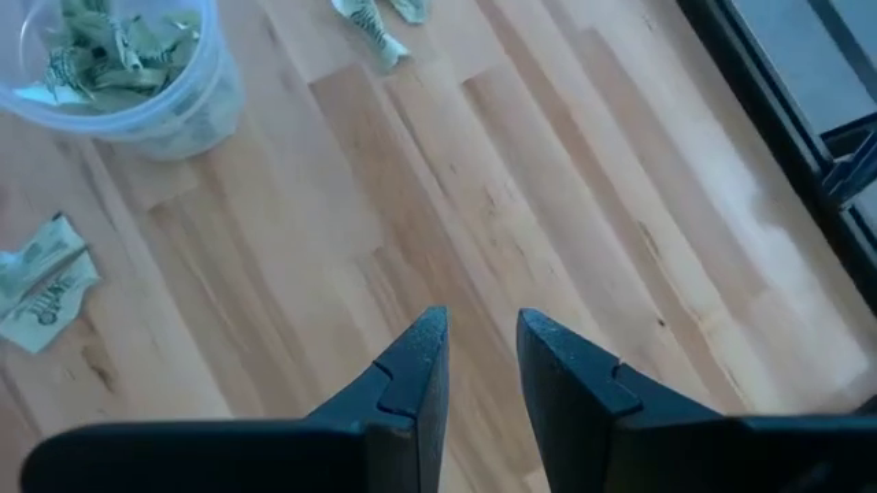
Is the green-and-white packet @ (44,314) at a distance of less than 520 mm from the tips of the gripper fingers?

Yes

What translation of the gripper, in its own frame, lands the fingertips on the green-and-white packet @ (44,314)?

Left: 241 mm, down: 68 mm, forward: 126 mm

